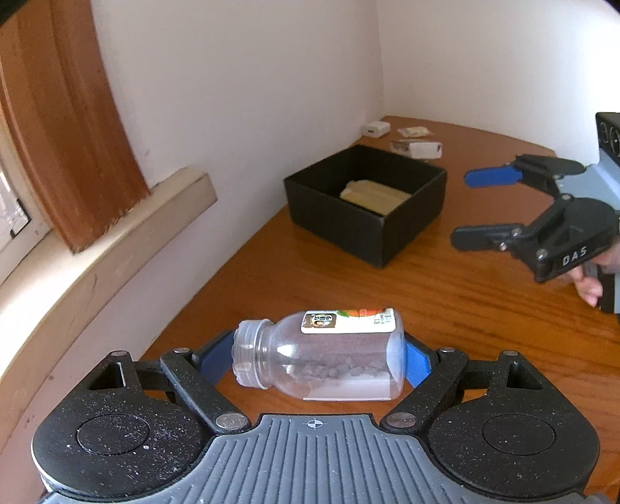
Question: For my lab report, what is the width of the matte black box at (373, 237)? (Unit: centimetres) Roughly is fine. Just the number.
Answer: 15

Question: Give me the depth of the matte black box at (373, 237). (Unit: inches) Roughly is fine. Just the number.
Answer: 9

